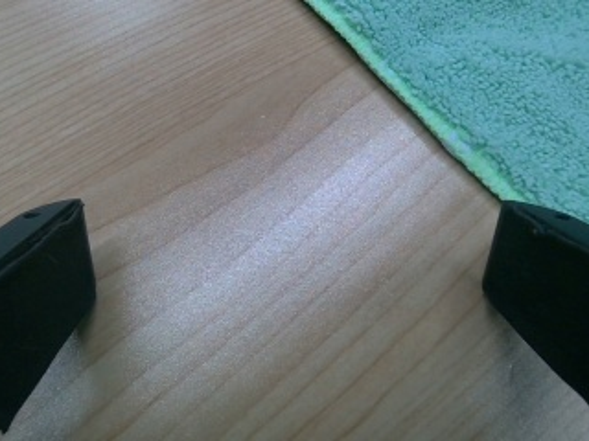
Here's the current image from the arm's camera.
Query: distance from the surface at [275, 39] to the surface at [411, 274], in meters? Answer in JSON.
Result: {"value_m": 0.084}
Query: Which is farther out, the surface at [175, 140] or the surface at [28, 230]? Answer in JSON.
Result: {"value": "surface at [175, 140]"}
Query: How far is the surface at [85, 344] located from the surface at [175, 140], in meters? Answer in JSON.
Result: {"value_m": 0.058}
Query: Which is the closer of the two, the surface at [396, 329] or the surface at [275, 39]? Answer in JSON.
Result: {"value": "surface at [396, 329]"}
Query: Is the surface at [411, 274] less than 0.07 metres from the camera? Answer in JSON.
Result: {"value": false}
